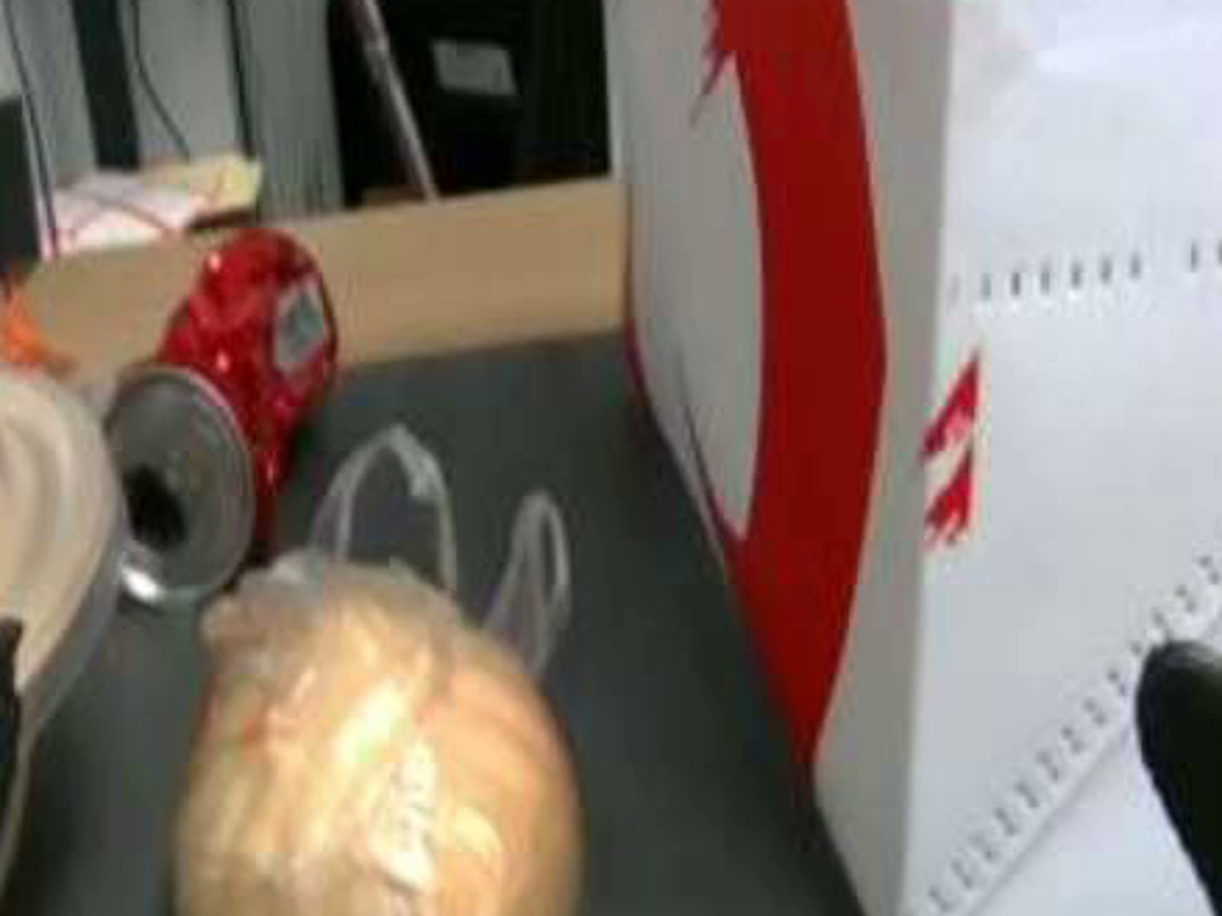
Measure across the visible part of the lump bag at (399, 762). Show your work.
Physical size ≈ 7.0 cm
Edge pixels: (187, 762), (572, 762)
Size in pixels = 572 − 187 = 385 px
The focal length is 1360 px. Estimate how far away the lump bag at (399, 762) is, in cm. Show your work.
Distance = focal length × physical size ÷ size in pixels = 1360 × 7.0 ÷ 385 = 24.7 cm
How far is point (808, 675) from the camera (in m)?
0.262
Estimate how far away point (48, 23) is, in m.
1.224
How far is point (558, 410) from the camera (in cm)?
48.0
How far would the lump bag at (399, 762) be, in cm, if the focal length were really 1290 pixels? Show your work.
Distance = focal length × physical size ÷ size in pixels = 1290 × 7.0 ÷ 385 = 23.5 cm
